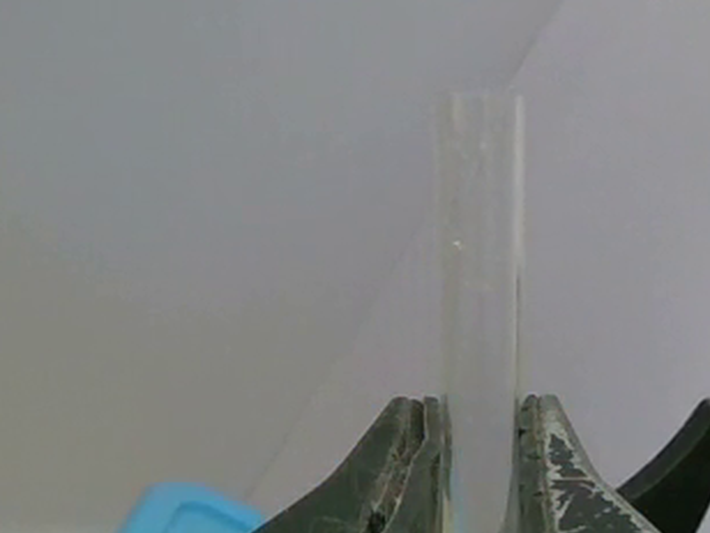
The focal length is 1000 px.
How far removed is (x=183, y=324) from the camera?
0.827m

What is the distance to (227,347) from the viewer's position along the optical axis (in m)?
0.872

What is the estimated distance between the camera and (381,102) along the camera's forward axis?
2.677 feet

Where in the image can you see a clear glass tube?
[480,289]

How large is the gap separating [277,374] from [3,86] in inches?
15.26

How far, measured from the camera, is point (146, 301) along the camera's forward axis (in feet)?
2.598

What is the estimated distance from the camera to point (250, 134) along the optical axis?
759 millimetres

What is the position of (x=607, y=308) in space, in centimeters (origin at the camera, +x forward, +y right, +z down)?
(79.3, 20.7, 3.4)

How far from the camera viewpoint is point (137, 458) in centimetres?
88.1

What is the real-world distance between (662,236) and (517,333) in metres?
0.672

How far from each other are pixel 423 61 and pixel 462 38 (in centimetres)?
4.2

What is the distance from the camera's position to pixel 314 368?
0.956 metres

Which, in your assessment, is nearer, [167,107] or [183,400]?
[167,107]

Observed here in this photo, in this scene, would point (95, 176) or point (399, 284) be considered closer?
point (95, 176)

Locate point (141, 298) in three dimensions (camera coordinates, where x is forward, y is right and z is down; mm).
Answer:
(788, -156, 24)

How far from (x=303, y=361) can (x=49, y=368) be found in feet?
0.791

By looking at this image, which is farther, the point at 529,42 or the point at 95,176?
the point at 529,42

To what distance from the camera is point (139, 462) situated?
887 mm
